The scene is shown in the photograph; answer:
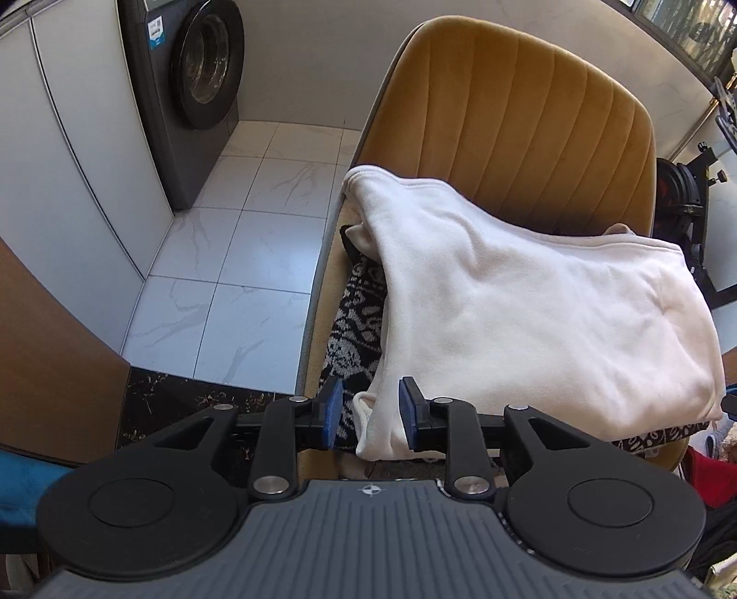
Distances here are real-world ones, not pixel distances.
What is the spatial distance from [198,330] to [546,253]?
854 millimetres

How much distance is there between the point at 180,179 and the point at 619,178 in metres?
1.111

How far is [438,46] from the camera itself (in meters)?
0.282

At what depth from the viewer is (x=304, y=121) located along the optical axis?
1.341 meters

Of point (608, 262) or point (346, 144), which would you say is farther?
point (346, 144)

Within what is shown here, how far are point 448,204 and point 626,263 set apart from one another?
0.228m

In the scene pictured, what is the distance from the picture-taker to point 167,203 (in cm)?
93.9

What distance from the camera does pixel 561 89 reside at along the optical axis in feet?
0.989

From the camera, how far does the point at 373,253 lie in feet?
0.845

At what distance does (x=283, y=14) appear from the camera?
88.6 cm

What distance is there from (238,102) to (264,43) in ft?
1.037

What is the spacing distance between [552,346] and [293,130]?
1403 millimetres

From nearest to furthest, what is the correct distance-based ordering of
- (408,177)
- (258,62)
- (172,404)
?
1. (408,177)
2. (172,404)
3. (258,62)

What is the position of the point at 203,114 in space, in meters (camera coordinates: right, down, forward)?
(-0.525, -0.600, 0.878)

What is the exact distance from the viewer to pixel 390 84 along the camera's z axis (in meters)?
0.305

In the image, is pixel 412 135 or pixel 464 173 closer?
pixel 412 135

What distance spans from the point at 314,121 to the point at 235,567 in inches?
61.72

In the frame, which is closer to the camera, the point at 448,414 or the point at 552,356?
the point at 448,414

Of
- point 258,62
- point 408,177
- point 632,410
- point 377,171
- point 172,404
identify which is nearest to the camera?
point 632,410

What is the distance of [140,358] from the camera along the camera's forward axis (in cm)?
77.6

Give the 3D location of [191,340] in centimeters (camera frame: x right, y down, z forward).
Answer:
(-47.7, 9.5, 83.5)

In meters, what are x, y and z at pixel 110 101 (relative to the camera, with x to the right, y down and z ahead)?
(-0.595, -0.467, 0.513)

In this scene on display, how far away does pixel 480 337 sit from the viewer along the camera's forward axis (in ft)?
0.712
